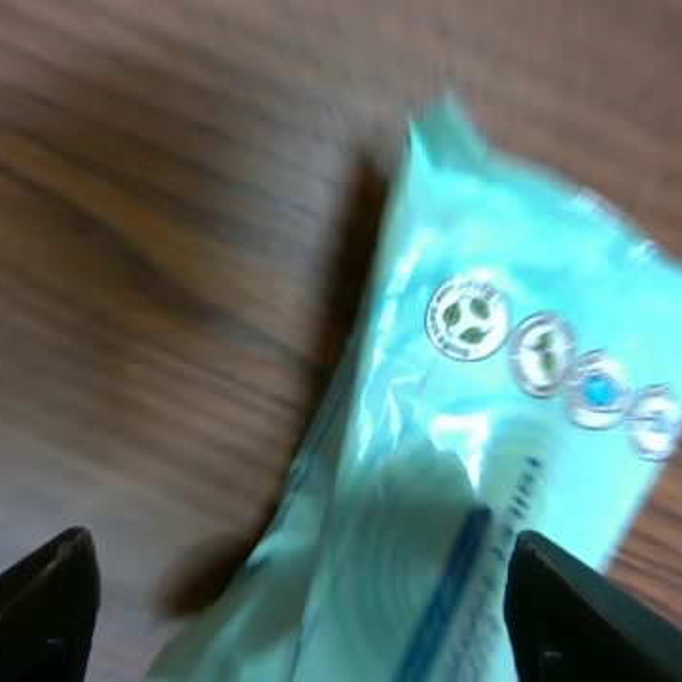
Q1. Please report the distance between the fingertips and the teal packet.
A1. 5.6 cm

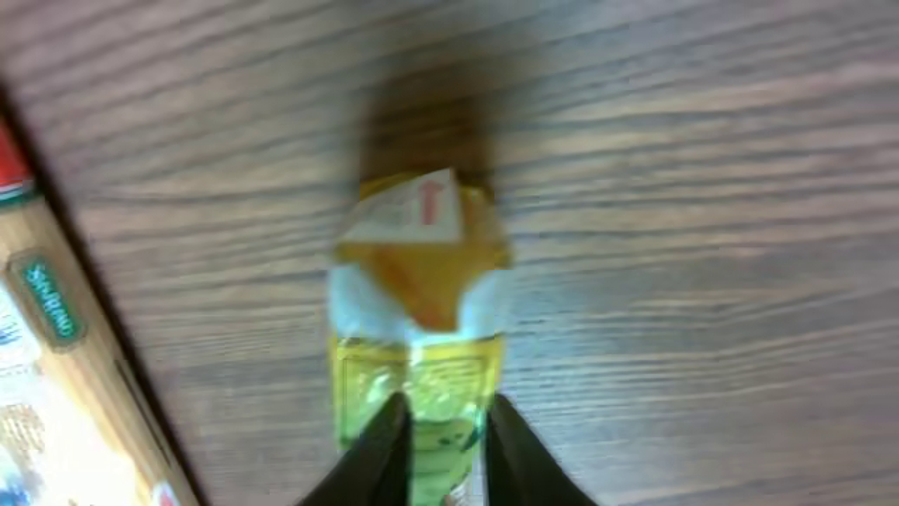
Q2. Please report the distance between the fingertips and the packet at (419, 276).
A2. 3.0 cm

